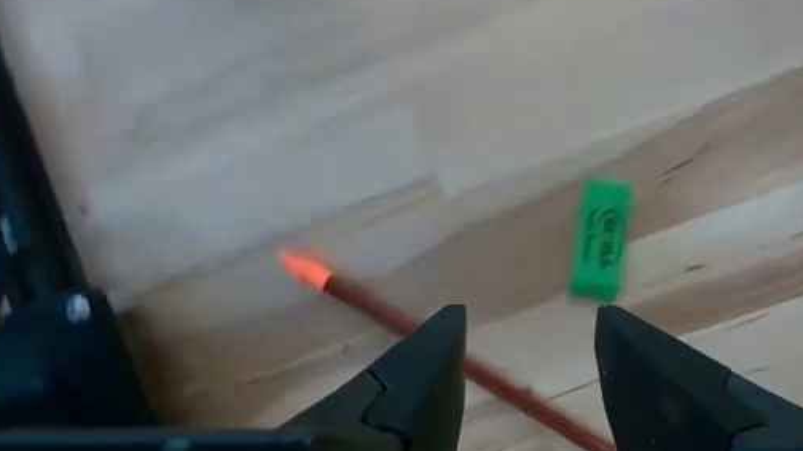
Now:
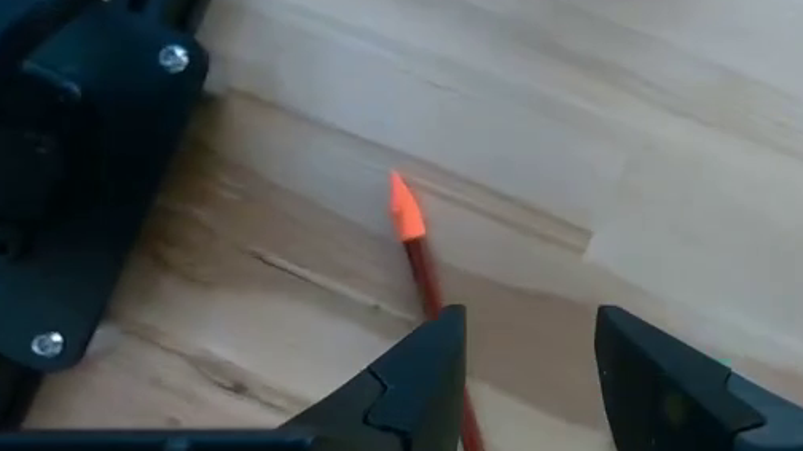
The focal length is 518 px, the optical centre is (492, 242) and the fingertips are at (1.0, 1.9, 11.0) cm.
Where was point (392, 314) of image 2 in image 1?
[358, 342]
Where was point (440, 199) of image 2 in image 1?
[326, 242]
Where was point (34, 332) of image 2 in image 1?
out of view
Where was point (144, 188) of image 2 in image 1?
[134, 403]
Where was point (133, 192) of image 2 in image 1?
[129, 412]
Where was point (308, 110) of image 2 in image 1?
[197, 263]
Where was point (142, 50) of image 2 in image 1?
[57, 320]
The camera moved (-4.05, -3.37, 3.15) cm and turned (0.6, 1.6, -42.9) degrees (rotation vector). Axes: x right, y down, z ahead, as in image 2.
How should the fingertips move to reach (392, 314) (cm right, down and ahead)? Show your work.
Same point in image 1: (358, 342)
Lens distortion: small
Corrected for the turn = (358, 342) rotated by (-0.6, -1.6, 42.9) degrees = (309, 224)
Shift in y = 224 - 314 = -90 px
Pixels from centre = 224 - 242 = -18 px
Depth = (focal length * move down - pixels from centre * move ahead) / shift = (518 * (-3.37) - (-18) * 3.15) / (-90) = (-1745.66 - (-56.7)) / (-90) = -1688.96 / (-90) = 18.8 cm
Right of the camera = (x - centre x) * depth / focal length = (392 - 492) * 18.8 / 518 = -3.6 cm
Down from the camera = (y - centre y) * depth / focal length = (314 - 242) * 18.8 / 518 = 2.6 cm
Offset = (right, down, depth) - fingertips = (-3.6, 2.6, 18.8) - (1.0, 1.9, 11.0) = (-4.6, 0.7, 7.8) cm
Between the fingers? no
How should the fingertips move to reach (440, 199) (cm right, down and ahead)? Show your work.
Same point in image 1: (326, 242)
Lens distortion: small
Corrected for the turn = (326, 242) rotated by (-0.6, -1.6, 42.9) degrees = (354, 128)
Shift in x = 354 - 440 = -86 px
Pixels from centre = 354 - 492 = -138 px
Depth = (focal length * move right - pixels from centre * move ahead) / shift = (518 * (-4.05) - (-138) * 3.15) / (-86) = (-2097.9 - (-434.7)) / (-86) = -1663.2 / (-86) = 19.3 cm
Right of the camera = (x - centre x) * depth / focal length = (440 - 492) * 19.3 / 518 = -1.9 cm
Down from the camera = (y - centre y) * depth / focal length = (199 - 242) * 19.3 / 518 = -1.6 cm
Offset = (right, down, depth) - fingertips = (-1.9, -1.6, 19.3) - (1.0, 1.9, 11.0) = (-2.9, -3.5, 8.3) cm
Between the fingers? no
